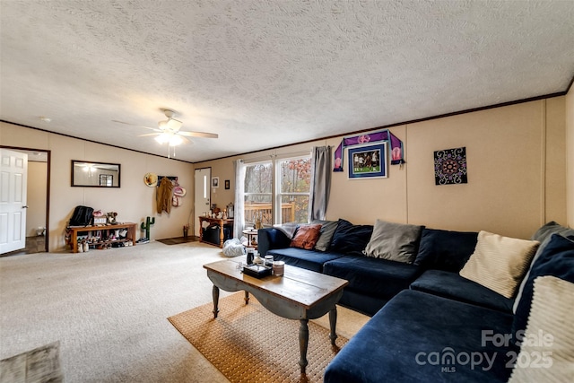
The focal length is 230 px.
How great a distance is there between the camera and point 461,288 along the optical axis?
184 cm

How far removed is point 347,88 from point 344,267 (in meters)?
1.86

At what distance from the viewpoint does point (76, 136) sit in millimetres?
5125

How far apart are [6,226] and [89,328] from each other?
445 cm

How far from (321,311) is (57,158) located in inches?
245

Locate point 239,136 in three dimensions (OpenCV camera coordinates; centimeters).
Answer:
(-89, -101, 433)

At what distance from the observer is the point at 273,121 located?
346 cm

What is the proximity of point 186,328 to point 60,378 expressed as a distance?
3.82 feet

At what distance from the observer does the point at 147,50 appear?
1.99 metres

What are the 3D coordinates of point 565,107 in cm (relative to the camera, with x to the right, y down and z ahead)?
(264, -80, 222)

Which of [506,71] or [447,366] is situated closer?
[447,366]

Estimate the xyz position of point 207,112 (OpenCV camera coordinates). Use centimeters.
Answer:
(-111, -110, 328)

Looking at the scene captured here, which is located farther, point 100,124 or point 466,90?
point 100,124

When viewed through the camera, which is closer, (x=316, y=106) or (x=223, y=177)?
(x=316, y=106)

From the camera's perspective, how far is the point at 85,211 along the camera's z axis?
515 cm

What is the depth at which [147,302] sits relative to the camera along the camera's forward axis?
8.61ft

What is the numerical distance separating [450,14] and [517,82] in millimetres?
1289

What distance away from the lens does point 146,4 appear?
1.51 metres

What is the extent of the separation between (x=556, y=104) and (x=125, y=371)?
4.30 metres

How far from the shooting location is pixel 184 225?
6.85 metres

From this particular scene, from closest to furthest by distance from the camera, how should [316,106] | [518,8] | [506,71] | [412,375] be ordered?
[412,375], [518,8], [506,71], [316,106]

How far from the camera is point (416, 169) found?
10.2ft

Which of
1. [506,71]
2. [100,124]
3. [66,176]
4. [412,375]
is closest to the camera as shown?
[412,375]
